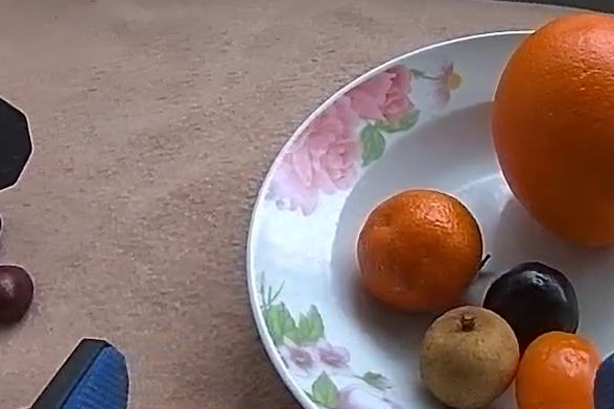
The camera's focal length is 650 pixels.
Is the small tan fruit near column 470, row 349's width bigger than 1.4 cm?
Yes

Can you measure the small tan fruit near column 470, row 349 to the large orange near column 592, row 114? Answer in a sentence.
The actual distance between the small tan fruit near column 470, row 349 and the large orange near column 592, row 114 is close to 7 cm.

